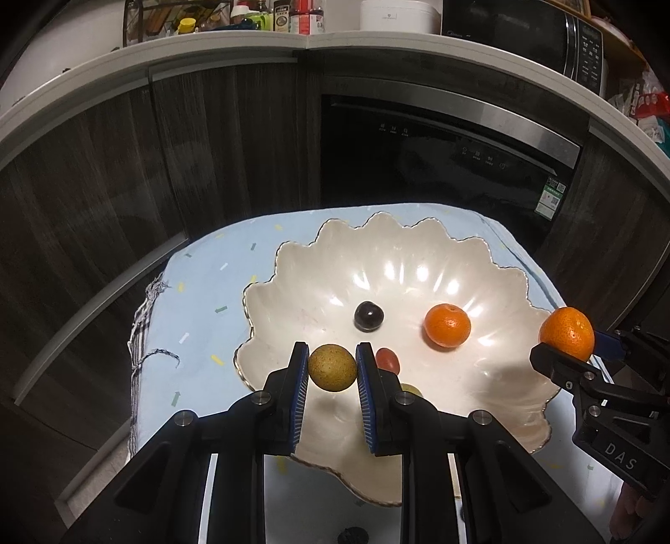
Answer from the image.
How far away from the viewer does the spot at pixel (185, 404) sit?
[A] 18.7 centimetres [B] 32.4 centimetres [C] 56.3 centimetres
A
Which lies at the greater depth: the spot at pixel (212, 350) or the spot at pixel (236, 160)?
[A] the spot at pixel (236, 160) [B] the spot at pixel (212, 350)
A
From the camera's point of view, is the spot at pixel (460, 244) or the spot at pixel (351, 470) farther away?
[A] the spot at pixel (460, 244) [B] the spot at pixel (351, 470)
A
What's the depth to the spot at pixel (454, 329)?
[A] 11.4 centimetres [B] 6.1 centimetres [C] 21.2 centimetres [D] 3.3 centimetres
C
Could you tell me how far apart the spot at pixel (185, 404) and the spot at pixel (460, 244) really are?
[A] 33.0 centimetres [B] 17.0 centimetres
A
